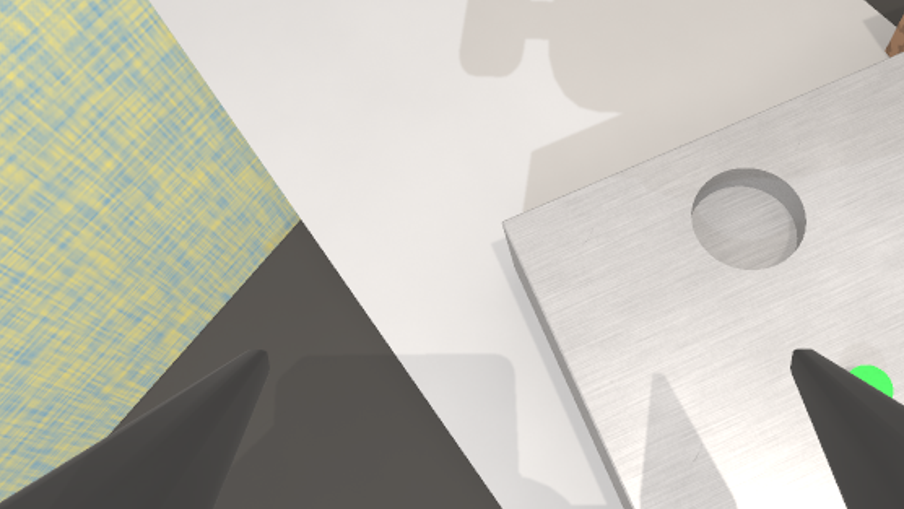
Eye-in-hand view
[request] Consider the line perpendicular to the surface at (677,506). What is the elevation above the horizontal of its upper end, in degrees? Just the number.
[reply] 90
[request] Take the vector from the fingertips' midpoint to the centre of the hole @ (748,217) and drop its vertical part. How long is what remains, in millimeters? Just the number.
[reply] 80
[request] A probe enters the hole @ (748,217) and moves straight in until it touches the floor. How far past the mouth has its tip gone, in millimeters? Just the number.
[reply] 11
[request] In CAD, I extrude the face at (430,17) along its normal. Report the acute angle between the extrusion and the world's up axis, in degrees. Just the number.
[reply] 0
